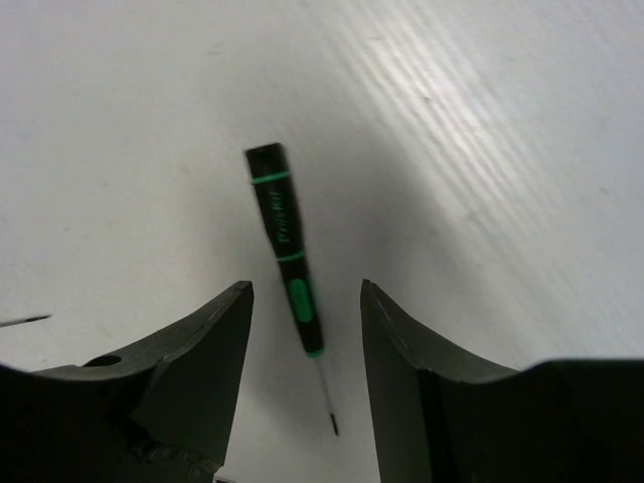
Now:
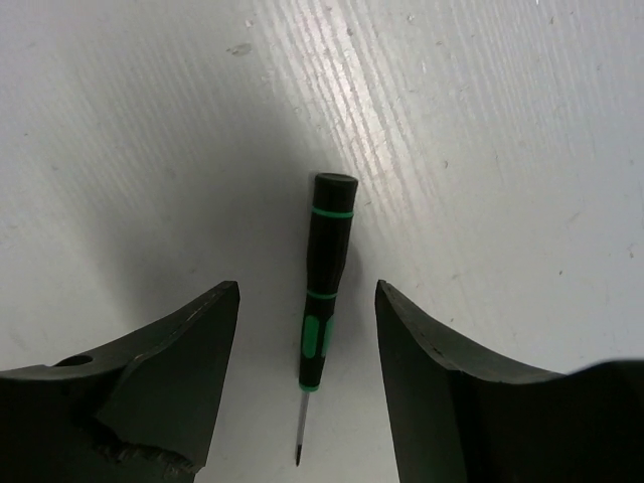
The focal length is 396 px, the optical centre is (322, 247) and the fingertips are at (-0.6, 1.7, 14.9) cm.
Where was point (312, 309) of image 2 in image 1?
[291, 273]
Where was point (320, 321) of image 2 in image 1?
[305, 282]
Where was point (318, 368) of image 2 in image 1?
[316, 332]
